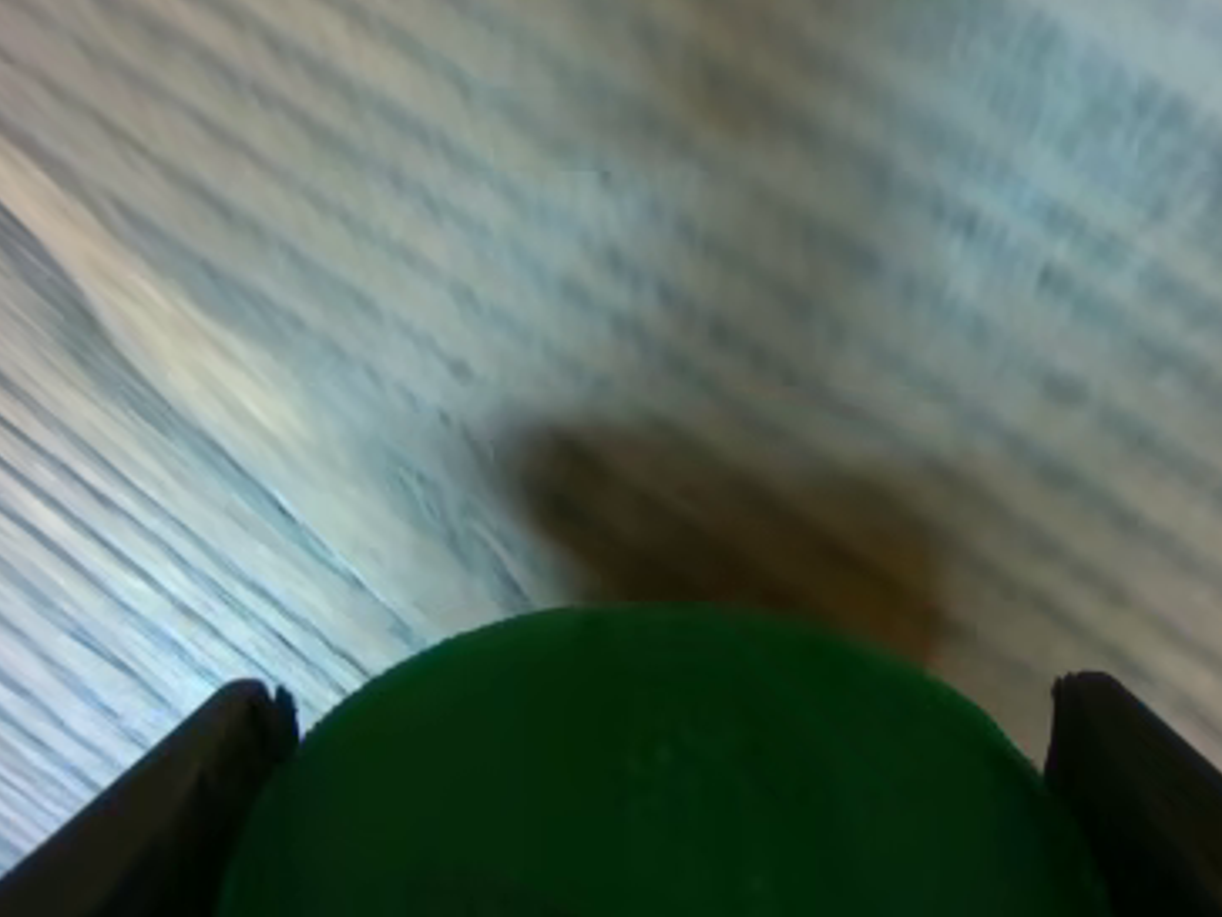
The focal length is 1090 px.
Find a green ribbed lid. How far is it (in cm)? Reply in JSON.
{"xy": [622, 777], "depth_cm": 7.9}
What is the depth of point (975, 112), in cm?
11.6
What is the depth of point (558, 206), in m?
0.12
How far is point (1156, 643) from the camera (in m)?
0.12
